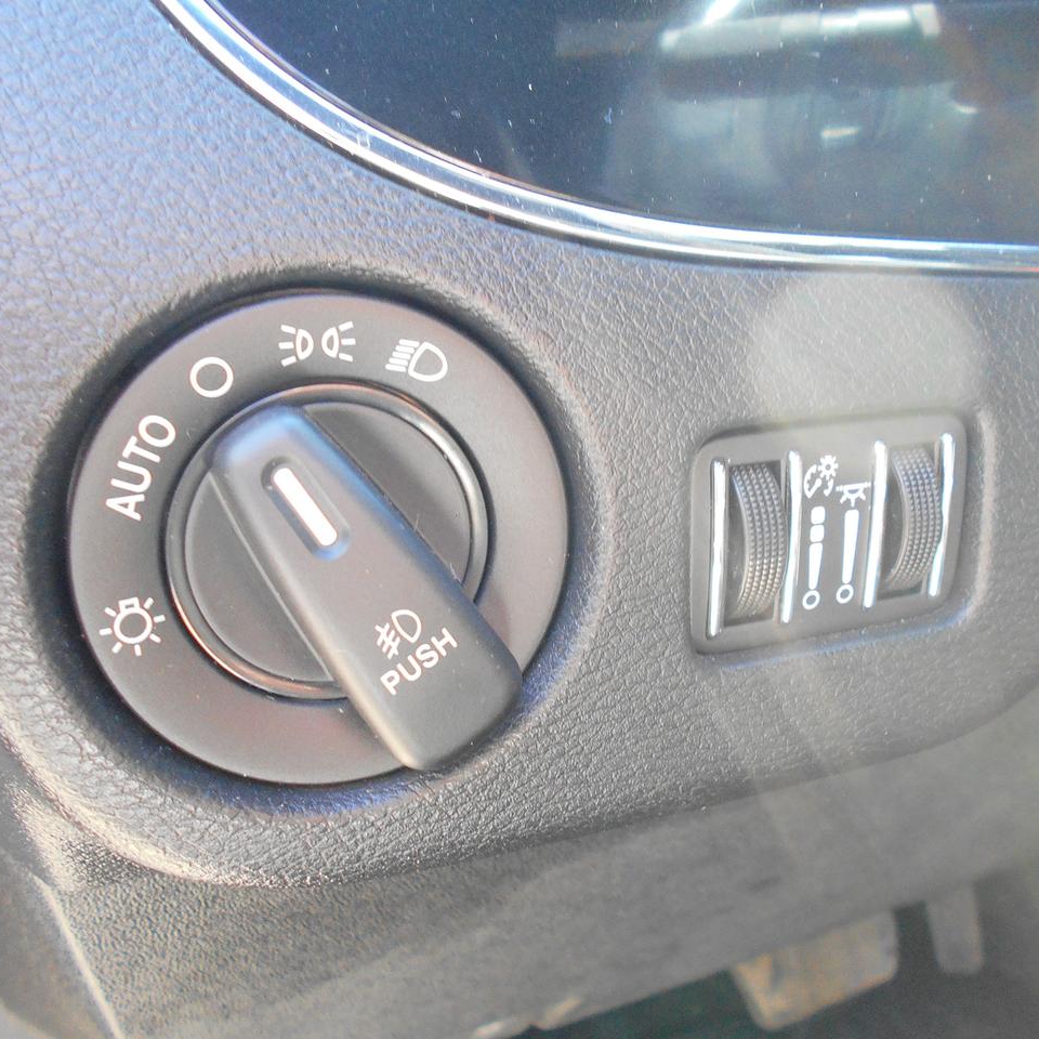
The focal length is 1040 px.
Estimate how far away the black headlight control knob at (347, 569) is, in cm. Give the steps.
Edges: (67, 538), (567, 538)
Real size ≈ 7.1 cm
Apparent size = 567 - 67 = 500 px
Depth = focal length * real size / apparent size = 1040 * 7.1 / 500 = 14.8 cm
